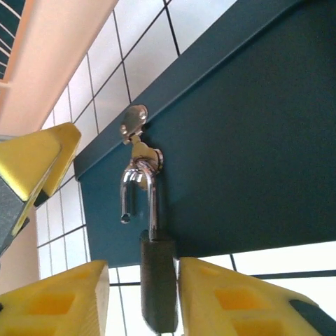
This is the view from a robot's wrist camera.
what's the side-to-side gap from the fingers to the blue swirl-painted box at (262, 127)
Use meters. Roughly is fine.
right: 0.04m
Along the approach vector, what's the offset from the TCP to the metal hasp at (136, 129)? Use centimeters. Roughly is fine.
6cm
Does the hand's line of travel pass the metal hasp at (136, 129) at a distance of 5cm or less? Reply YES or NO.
YES
